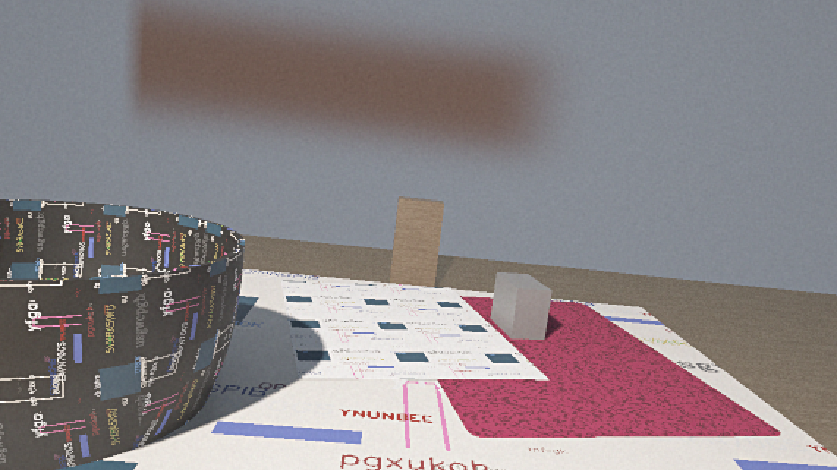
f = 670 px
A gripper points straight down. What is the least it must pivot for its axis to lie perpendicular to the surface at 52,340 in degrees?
87
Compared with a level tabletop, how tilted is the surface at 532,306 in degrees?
90
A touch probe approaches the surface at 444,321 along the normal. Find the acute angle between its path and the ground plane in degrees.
90
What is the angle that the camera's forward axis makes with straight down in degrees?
80
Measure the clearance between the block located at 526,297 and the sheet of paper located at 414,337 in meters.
0.007
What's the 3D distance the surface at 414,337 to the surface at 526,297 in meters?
0.120
